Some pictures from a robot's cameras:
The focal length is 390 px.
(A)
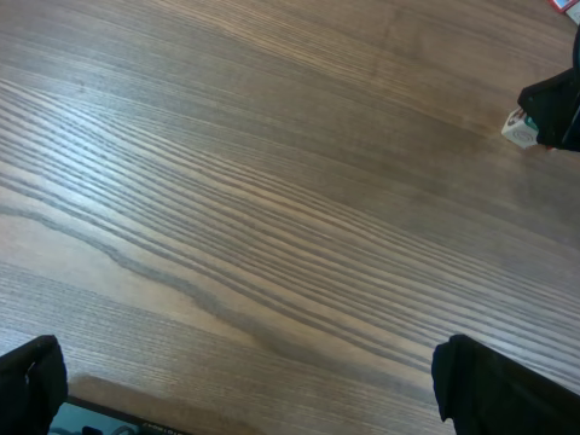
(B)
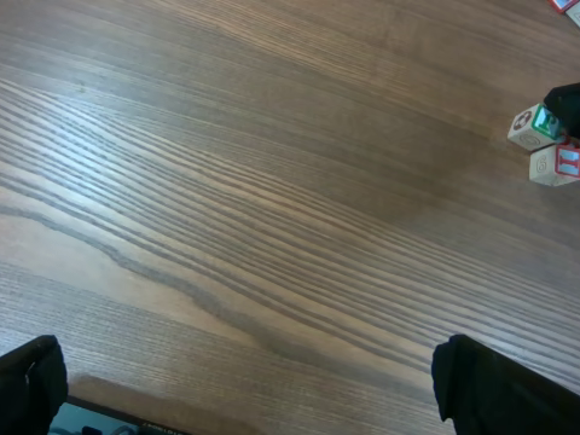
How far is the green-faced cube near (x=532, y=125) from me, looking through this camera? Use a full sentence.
Measured from the camera, the green-faced cube near (x=532, y=125) is 15.3 inches away.

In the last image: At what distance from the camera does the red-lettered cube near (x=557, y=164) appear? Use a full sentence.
The distance from the camera to the red-lettered cube near (x=557, y=164) is 15.1 inches.

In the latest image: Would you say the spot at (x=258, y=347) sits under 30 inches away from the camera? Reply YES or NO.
YES

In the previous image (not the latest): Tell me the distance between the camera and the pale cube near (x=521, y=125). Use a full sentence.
From the look of it, the pale cube near (x=521, y=125) is 15.7 inches from the camera.

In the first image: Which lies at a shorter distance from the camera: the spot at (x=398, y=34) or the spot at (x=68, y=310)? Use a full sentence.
Out of the spot at (x=398, y=34) and the spot at (x=68, y=310), closest to the camera is the spot at (x=68, y=310).

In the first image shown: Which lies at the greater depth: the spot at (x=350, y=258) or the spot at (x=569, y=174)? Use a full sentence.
Checking the spot at (x=350, y=258) against the spot at (x=569, y=174), the farther from the camera turns out to be the spot at (x=569, y=174).

